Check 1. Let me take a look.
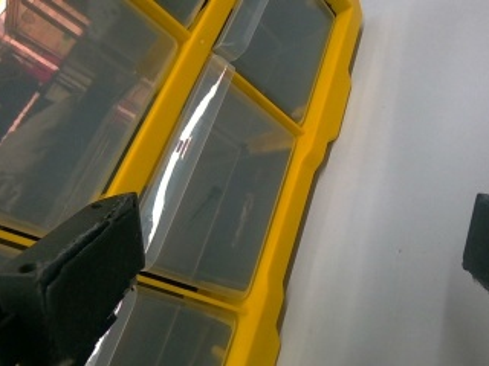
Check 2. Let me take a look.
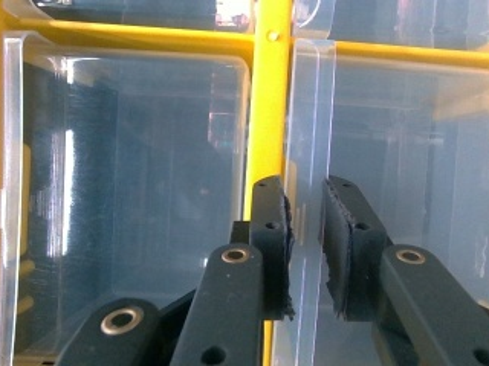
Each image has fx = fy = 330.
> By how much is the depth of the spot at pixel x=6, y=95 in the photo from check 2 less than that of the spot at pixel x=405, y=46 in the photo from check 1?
11.7 centimeters.
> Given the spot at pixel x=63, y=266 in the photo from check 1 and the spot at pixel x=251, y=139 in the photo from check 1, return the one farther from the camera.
The spot at pixel x=251, y=139 in the photo from check 1.
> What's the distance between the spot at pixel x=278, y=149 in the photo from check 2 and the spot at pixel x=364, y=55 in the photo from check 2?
3.7 centimeters.
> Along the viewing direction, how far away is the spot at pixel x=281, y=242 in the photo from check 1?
20.2 centimeters.
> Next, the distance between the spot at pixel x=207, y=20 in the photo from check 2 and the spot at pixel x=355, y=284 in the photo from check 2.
8.3 centimeters.
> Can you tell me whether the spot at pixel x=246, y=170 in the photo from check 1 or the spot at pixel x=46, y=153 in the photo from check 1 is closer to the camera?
The spot at pixel x=46, y=153 in the photo from check 1.
